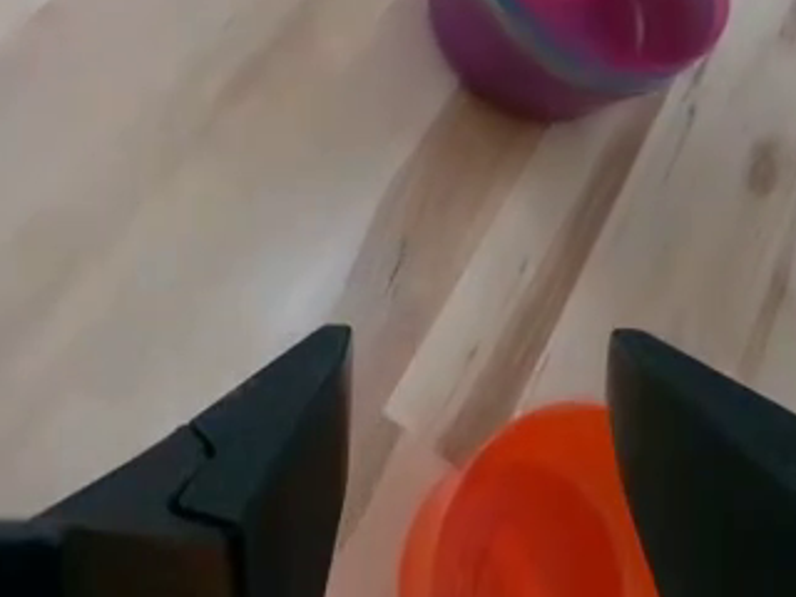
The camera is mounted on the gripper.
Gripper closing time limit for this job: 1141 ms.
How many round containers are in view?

There are two round containers in view.

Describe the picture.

Two dark gripper jaws are above a light wooden surface, with an orange container partly between them and a purple-pink one with a bluish rim at the top.

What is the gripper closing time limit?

1141 ms

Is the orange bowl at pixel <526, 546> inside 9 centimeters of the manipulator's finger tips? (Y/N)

N.

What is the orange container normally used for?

It is an open, cup- or bowl-like container, normally used for holding things such as food or drink.

